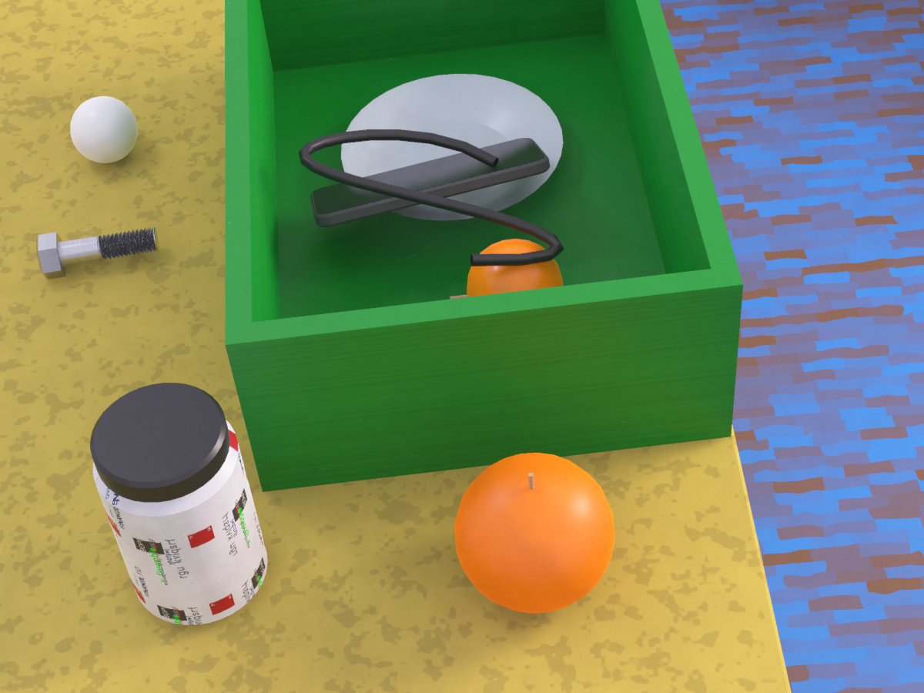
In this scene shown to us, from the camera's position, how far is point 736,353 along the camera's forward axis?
0.88 metres

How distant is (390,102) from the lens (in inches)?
43.78

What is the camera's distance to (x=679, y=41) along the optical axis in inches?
92.56

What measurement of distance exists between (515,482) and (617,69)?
401 mm

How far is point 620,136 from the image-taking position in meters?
1.10

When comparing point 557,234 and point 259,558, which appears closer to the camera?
point 259,558

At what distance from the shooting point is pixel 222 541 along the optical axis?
822mm

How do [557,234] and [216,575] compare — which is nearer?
[216,575]

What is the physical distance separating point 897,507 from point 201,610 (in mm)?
1112

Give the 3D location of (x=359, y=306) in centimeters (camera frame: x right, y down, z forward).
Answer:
(-6.1, -2.4, 100.9)

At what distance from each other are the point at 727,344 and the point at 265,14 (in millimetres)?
438

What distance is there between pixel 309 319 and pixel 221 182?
0.28 meters

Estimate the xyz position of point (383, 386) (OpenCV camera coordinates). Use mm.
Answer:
(-40, 21, 868)

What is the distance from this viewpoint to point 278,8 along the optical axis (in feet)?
3.71

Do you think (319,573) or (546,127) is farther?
(546,127)

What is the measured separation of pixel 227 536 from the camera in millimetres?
823

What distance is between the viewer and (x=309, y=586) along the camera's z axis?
878 millimetres
